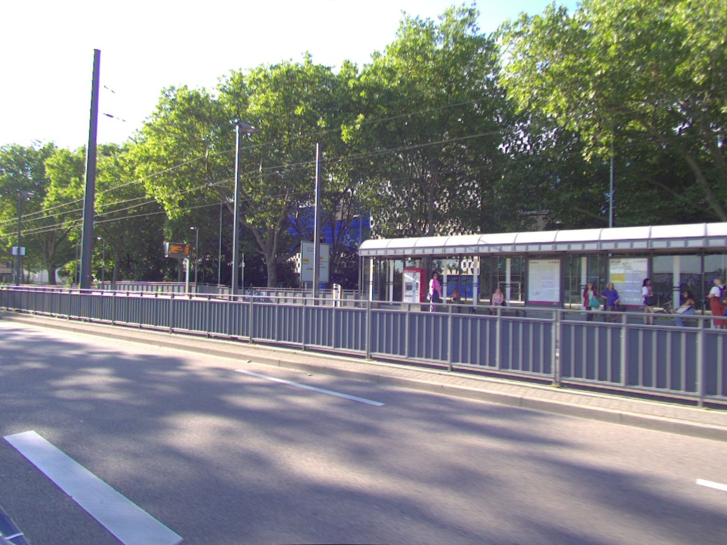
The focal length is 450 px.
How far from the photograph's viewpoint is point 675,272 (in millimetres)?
15775

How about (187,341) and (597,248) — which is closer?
(187,341)

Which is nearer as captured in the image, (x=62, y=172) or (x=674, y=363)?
(x=674, y=363)

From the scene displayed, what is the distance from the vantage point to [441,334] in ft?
22.0

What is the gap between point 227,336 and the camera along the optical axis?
9.30 meters

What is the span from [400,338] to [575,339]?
2429 mm

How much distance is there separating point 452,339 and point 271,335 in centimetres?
380

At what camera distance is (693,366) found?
16.5ft

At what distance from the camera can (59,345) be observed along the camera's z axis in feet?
32.7

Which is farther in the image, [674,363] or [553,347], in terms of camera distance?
[553,347]

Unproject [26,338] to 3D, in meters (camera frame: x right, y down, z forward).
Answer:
(-8.54, 1.63, 11.00)

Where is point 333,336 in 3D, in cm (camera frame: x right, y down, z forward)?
(-52, 108, 778)

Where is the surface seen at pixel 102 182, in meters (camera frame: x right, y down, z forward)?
(-26.47, -8.86, 44.46)

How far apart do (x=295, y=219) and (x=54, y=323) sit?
144ft

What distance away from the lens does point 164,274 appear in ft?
221

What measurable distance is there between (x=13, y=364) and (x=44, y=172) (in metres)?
71.5

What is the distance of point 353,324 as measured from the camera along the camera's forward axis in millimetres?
7532

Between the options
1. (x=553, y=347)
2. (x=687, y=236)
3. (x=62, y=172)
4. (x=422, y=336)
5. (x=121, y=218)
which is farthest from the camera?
(x=62, y=172)

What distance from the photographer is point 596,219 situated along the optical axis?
34.4m

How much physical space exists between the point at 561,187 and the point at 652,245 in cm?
1565

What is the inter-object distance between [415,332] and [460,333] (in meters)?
0.74

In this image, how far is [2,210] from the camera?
2452 inches

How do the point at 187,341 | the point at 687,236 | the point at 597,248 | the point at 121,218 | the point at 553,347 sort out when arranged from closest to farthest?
the point at 553,347
the point at 187,341
the point at 687,236
the point at 597,248
the point at 121,218
